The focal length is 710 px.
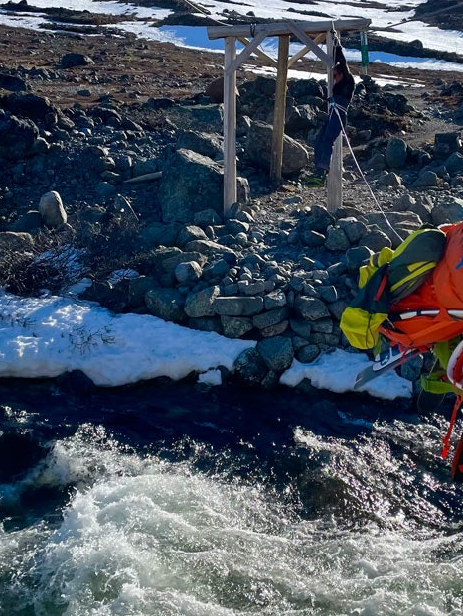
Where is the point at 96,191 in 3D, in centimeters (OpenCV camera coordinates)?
(-218, -192, 1181)

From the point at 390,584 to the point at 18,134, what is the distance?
33.3 ft

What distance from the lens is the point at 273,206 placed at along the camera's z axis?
37.2 ft

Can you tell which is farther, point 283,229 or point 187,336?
point 283,229

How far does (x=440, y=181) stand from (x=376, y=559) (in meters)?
8.31

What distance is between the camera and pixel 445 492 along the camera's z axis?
6.65 meters

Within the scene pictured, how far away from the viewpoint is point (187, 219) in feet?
35.3

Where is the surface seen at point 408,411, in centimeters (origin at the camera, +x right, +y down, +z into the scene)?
(198, 114, 786)

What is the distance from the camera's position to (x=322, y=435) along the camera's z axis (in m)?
7.49

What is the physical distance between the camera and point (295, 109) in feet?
49.6

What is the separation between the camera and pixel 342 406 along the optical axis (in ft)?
26.1

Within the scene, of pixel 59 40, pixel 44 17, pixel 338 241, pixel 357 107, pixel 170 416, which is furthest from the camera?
pixel 44 17

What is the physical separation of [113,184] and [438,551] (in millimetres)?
8174

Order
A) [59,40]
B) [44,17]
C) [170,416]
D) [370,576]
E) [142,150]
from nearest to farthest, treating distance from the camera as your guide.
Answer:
[370,576] < [170,416] < [142,150] < [59,40] < [44,17]

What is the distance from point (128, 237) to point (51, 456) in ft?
12.8

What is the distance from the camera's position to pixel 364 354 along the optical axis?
333 inches

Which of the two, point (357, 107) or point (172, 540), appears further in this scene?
point (357, 107)

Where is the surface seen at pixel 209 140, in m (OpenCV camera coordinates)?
(-0.38, -2.97, 12.50)

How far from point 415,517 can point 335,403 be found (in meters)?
1.88

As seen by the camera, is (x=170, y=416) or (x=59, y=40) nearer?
(x=170, y=416)

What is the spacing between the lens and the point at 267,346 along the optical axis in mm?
8416

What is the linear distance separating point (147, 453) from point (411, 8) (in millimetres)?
52783

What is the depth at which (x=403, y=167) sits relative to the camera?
44.2 ft
